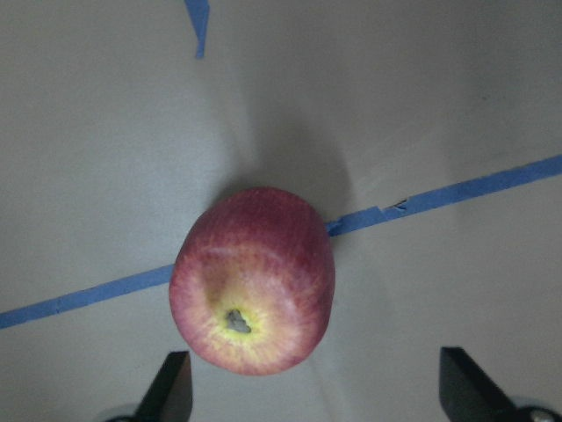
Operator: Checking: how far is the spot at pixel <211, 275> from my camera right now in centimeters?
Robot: That's 16.3 centimeters.
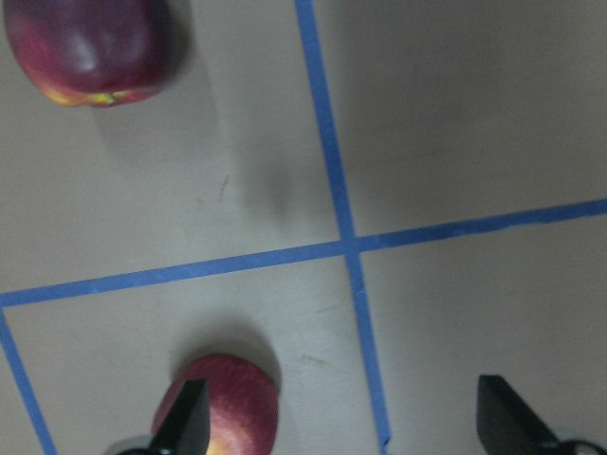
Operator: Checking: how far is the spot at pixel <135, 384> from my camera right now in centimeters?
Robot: That's 30.2 centimeters.
